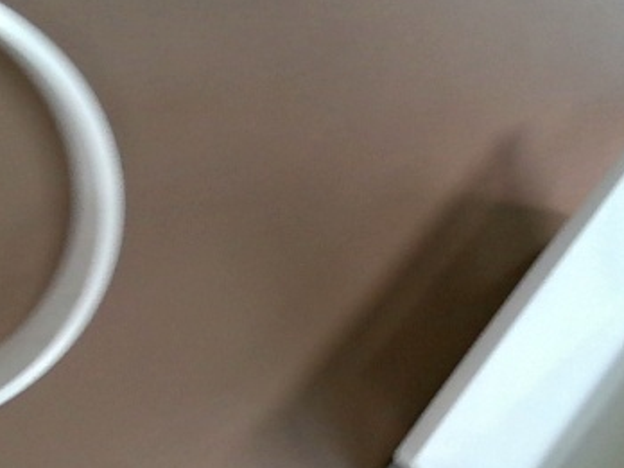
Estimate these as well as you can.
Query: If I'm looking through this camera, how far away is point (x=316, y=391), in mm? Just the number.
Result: 417
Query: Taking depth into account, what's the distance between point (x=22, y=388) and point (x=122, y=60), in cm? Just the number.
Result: 13.5
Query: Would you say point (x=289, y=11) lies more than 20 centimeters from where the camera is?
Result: Yes
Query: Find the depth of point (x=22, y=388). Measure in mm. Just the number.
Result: 263
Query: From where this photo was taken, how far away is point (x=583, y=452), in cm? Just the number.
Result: 46.4
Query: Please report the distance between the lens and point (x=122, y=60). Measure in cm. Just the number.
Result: 27.4
